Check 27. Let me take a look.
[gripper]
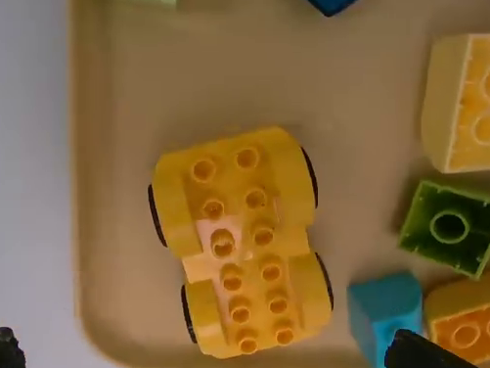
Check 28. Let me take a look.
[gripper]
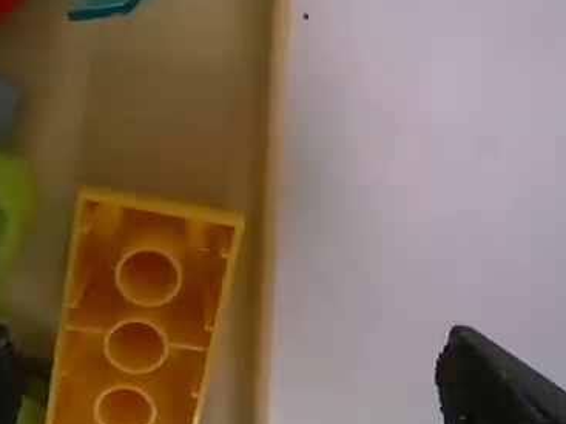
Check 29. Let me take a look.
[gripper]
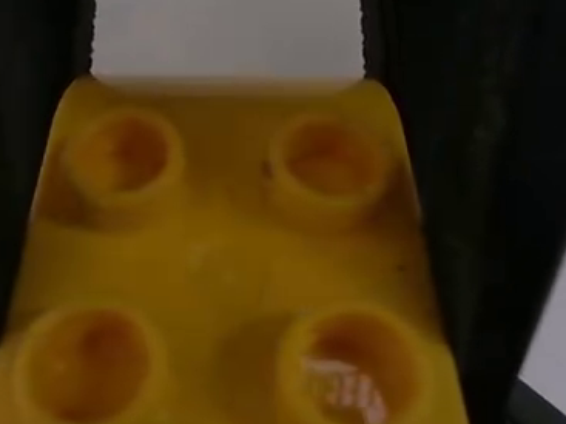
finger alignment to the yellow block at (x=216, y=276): 0.0 inches left, then 1.4 inches up.
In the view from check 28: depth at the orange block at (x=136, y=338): 4.9 inches.
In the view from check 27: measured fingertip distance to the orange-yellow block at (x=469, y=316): 5.7 inches.
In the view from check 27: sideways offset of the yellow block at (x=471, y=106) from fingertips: 3.9 inches right.
